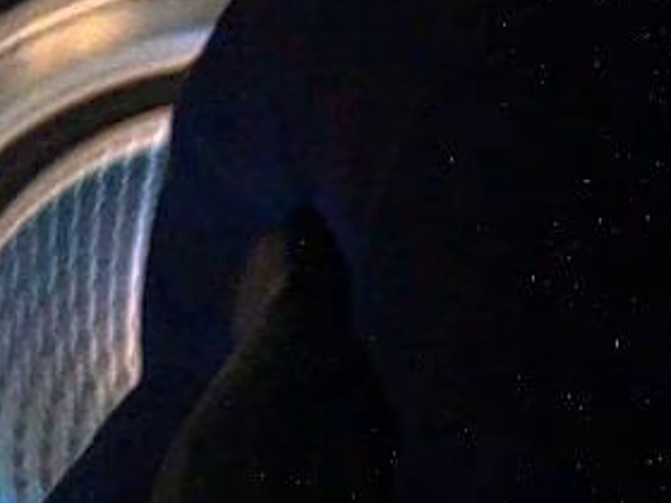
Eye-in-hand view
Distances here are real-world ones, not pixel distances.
Prompt: Measure the spot at 104,80 to the spot at 56,118, straight line.
Response: Best guess: 1.1 inches.

Prompt: 9 inches: is the spot at 116,49 farther than that from the camera?
Response: Yes.

Prompt: How far away does the spot at 113,70 sit from the point where this was shot?
Response: The spot at 113,70 sits about 15.8 inches away.

Prompt: how far the spot at 80,63 from the spot at 15,475
Response: Approximately 7.3 inches.

Prompt: How far is the spot at 75,116 from me, looking through this camera?
Response: Looks like 16.1 inches.

Prompt: Find the real distance, not the image one, between the spot at 116,49 and the spot at 75,116.
Response: I'd say 1.3 inches.

Prompt: Range to the spot at 80,63?
Response: Its depth is about 15.8 inches.

